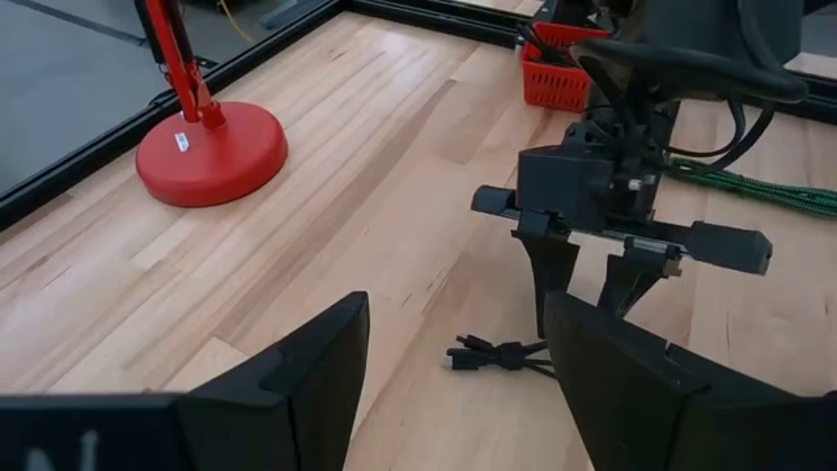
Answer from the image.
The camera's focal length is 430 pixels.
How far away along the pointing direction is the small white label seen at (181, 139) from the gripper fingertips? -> Around 34.9 cm
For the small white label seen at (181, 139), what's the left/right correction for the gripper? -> Left: 26.1 cm
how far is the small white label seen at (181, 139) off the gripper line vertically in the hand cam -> Up: 0.4 cm
